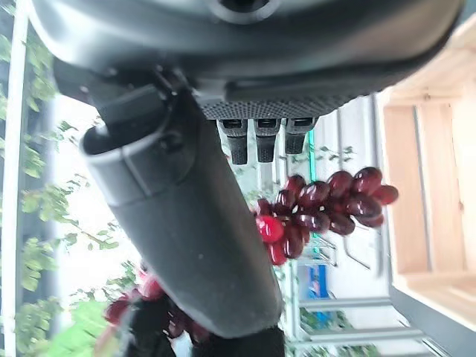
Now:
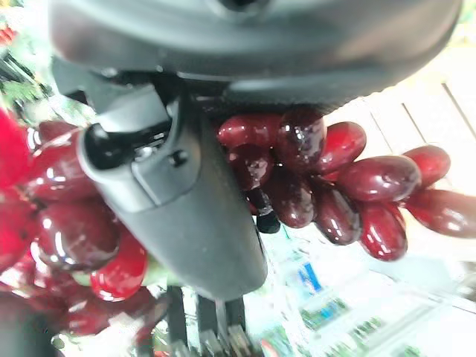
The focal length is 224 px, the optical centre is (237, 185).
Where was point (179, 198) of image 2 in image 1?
moved
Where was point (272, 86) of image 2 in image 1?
moved
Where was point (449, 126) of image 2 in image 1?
out of view
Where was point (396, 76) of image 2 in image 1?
on the gripper
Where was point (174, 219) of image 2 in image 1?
moved
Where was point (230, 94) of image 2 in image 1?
on the gripper
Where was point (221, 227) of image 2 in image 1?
moved
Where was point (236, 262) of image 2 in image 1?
moved
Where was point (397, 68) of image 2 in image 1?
on the gripper
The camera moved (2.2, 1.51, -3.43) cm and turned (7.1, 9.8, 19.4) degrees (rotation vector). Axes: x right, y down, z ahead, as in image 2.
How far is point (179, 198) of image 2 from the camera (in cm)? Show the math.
Same point in image 1: it moved, so can't triangulate
Depth by eye ≈ 5.5 cm
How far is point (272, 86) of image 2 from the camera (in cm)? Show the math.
Same point in image 1: it moved, so can't triangulate
Depth by eye ≈ 5.3 cm
